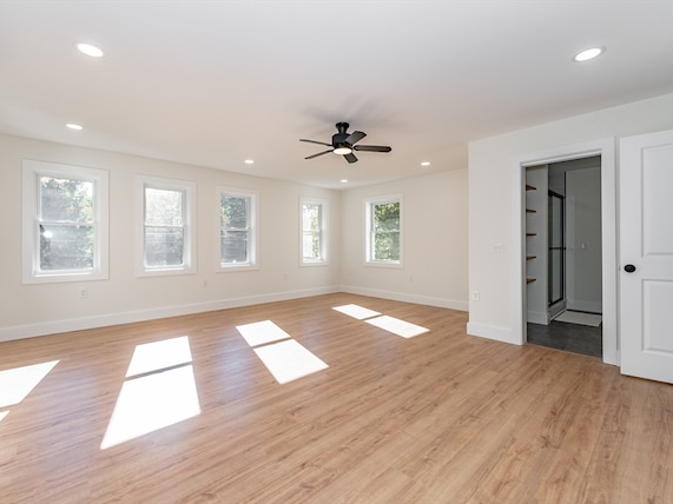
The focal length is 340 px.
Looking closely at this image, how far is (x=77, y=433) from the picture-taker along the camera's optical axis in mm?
2117

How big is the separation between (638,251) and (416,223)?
3923mm

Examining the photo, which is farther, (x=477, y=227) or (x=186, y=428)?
(x=477, y=227)

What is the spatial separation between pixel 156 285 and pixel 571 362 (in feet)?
18.4

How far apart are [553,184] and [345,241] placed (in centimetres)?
434

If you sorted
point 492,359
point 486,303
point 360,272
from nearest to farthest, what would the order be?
1. point 492,359
2. point 486,303
3. point 360,272

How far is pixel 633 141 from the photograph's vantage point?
308 centimetres

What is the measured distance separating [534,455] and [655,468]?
1.95 ft

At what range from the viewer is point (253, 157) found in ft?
16.8

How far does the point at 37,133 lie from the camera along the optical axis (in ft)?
13.2

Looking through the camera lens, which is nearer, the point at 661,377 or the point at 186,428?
the point at 186,428

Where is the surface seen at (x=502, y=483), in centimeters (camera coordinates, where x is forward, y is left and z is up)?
(173, -84, -117)

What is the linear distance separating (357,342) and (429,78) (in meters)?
2.92

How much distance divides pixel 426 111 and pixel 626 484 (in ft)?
10.2

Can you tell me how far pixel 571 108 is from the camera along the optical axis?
11.2ft

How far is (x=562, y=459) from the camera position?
6.27 ft

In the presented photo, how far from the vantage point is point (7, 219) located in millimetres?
4095

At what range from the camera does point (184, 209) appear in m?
5.66

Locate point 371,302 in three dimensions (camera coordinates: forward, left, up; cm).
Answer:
(691, -72, -103)

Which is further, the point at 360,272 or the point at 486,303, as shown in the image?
the point at 360,272

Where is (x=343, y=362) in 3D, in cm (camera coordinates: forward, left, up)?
(344, -7, -113)

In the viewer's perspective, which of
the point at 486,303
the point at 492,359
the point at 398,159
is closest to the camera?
the point at 492,359

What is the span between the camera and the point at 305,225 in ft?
25.3
